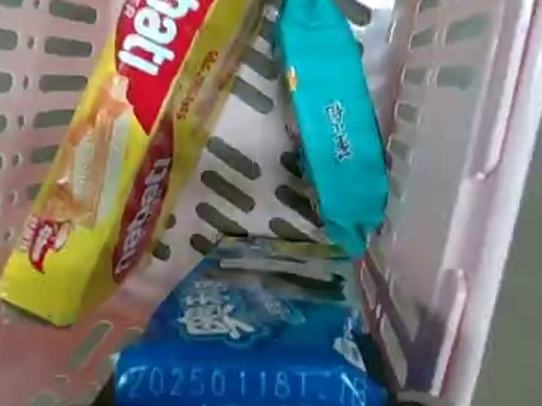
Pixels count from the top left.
- What's the distance from my viewpoint to the surface at column 521, row 215? Measure in centimetres. Round it.
- 31 centimeters
- What's the distance from my viewpoint to the slim teal packet located at column 334, row 129? Measure in centimetres. Round it.
- 27 centimeters
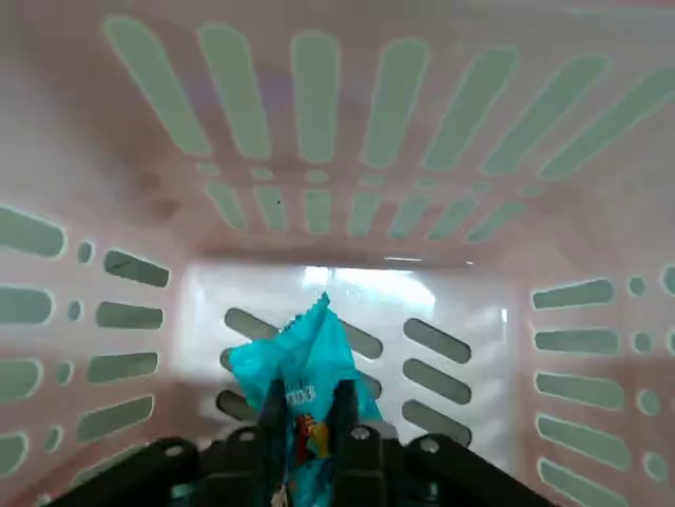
- What's the distance from my viewpoint to the pink basket located at column 317, row 127? Measure in centimetres. Round it.
- 10 centimeters
- What's the distance from my viewpoint to the teal snack packet located at column 307, row 370? Measure in centimetres. Round it.
- 15 centimeters
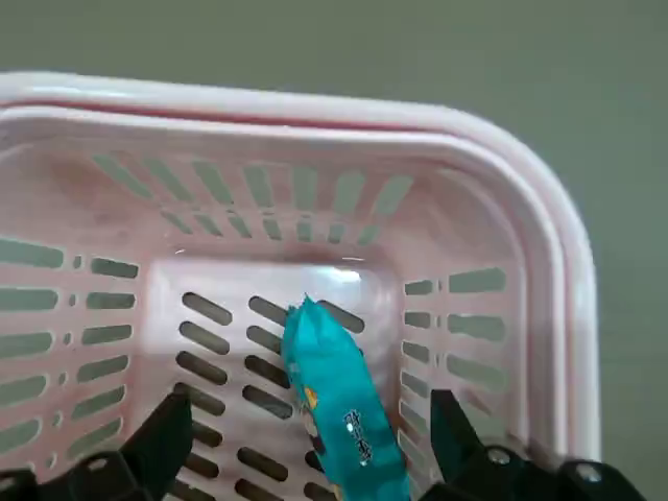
- What's the distance from my viewpoint to the pink basket located at column 501, row 262? Measure in centimetres. Round it.
- 12 centimeters
- What's the distance from my viewpoint to the teal snack located at column 339, row 407? Measure in centimetres. Round it.
- 20 centimeters
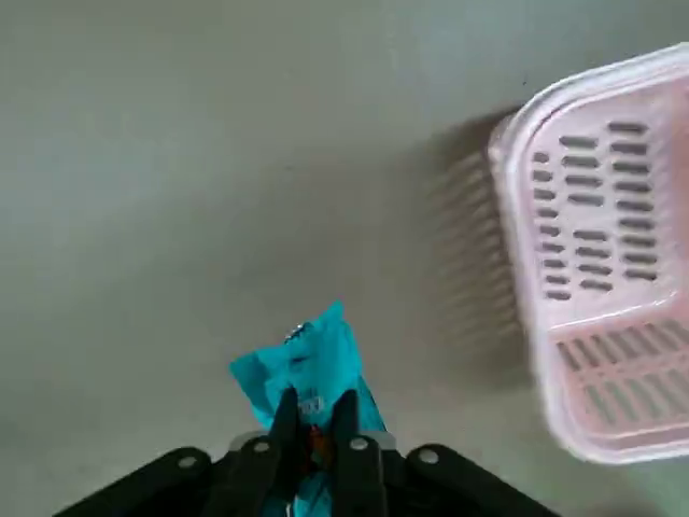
- What's the distance from my viewpoint to the surface at column 559, row 130? Measure in centimetres. Round it.
- 37 centimeters
- What's the distance from my viewpoint to the pink basket located at column 603, row 260? Measure in centimetres. Round it.
- 41 centimeters
